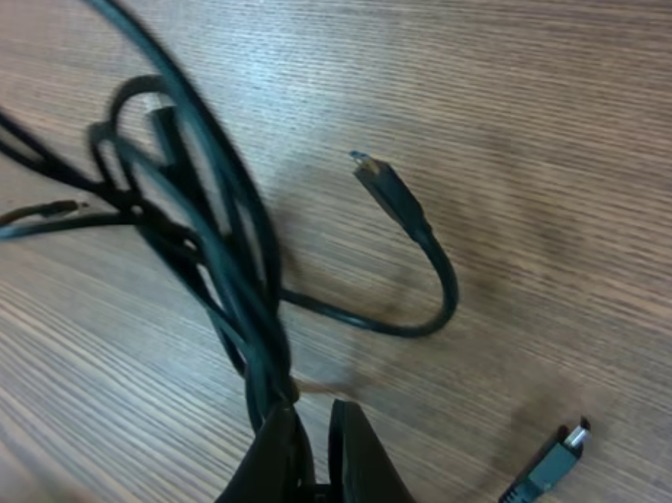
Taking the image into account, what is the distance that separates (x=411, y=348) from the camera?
223mm

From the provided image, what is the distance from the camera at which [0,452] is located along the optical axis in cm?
37.4

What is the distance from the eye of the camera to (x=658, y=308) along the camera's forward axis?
182 mm

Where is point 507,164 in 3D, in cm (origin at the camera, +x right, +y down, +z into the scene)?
(7.2, -3.6, 19.9)

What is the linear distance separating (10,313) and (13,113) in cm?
15.0

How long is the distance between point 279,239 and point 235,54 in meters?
0.10

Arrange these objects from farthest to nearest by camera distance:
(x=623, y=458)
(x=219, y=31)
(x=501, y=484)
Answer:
(x=219, y=31) → (x=501, y=484) → (x=623, y=458)

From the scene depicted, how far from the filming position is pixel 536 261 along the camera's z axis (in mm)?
198

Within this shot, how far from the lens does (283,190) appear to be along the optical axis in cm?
24.3

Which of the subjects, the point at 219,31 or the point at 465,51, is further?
the point at 219,31

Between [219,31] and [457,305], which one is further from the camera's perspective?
[219,31]

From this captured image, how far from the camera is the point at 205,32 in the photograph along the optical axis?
0.837 ft

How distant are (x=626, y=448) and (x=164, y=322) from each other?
0.799 feet

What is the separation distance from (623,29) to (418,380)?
6.52 inches

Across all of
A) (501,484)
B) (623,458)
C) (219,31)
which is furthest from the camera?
(219,31)

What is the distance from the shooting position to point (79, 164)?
1.000 ft

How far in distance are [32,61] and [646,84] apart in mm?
360

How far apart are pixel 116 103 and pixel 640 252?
0.28m

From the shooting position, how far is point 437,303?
21.6cm

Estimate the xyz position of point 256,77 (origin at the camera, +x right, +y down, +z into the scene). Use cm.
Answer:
(-4.2, -9.1, 24.5)

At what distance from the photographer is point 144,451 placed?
304mm

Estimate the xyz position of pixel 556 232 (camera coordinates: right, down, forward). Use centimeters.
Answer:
(9.0, -0.8, 19.4)

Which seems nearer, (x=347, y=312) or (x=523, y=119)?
(x=523, y=119)
